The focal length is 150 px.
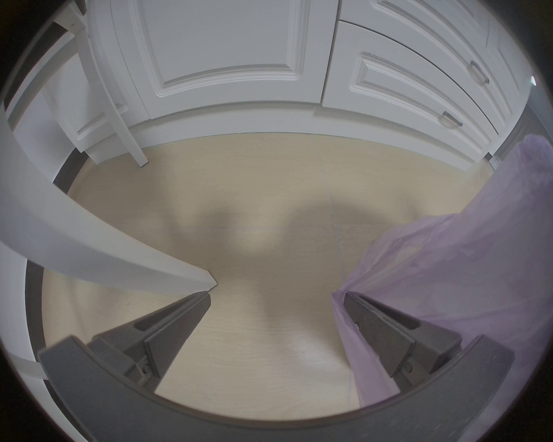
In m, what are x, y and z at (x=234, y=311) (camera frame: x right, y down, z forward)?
(-0.056, 0.120, 0.176)

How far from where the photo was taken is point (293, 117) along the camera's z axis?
303mm

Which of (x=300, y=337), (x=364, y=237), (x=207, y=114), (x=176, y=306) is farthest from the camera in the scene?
(x=207, y=114)

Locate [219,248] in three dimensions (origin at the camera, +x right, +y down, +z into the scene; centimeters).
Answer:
(-8.6, 4.0, 21.5)

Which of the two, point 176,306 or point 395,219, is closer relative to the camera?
point 176,306

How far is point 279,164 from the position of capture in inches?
11.51

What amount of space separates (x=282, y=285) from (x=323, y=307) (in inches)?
2.54

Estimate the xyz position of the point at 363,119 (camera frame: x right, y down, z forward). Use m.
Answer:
(0.214, -0.250, 0.289)

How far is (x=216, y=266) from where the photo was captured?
0.665 ft

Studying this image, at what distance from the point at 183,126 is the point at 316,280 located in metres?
0.448

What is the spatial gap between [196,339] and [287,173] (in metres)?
0.314

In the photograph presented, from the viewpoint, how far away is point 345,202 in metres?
0.256

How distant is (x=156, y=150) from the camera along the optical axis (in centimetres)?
32.6

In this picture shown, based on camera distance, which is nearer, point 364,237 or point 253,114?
point 364,237

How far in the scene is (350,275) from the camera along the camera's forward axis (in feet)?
0.648

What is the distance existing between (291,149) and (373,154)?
0.710ft

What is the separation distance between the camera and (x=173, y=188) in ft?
0.871

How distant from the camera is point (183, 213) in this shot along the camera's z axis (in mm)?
241

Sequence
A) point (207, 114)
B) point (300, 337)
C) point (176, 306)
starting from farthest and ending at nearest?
1. point (207, 114)
2. point (300, 337)
3. point (176, 306)

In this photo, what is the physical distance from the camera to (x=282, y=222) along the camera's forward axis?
23.6cm

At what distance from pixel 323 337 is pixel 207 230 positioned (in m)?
0.232

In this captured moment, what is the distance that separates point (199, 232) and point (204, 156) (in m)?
0.187

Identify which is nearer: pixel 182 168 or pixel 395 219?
pixel 395 219
